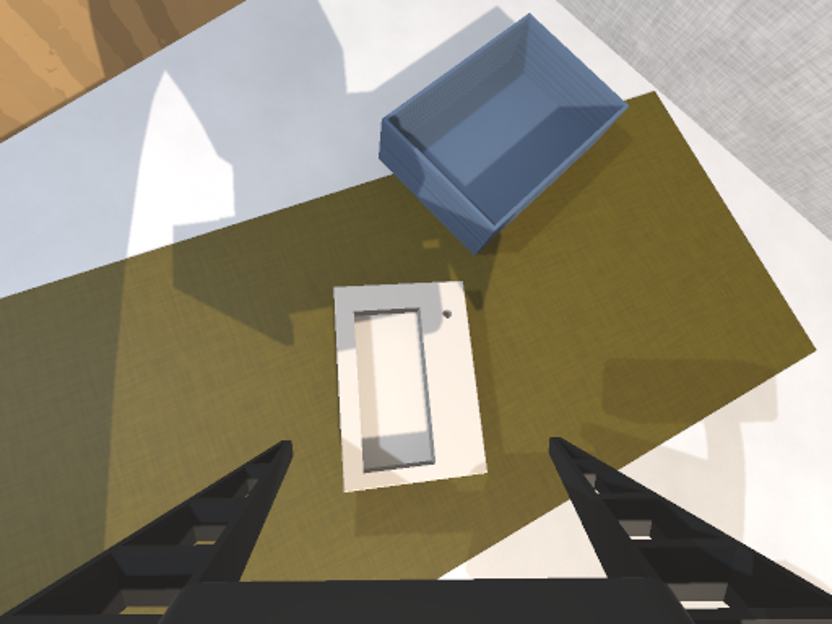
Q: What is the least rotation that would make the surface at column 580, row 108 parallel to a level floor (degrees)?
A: 90 degrees.
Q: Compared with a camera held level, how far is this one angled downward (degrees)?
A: 74 degrees.
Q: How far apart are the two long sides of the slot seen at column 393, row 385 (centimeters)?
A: 3.2cm.
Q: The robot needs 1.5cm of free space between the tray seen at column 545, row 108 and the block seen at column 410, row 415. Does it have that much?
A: Yes.
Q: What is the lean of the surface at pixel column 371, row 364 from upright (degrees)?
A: 90 degrees.
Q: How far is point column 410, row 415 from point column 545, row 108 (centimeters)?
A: 21.1cm.
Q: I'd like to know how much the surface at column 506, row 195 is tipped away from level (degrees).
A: 0 degrees.
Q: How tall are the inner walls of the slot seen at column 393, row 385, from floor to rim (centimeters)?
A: 1.1cm.
